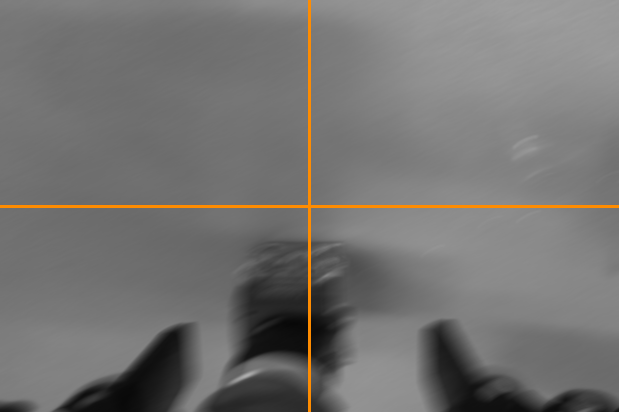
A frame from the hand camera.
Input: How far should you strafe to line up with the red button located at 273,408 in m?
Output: Left: 0.005 metres
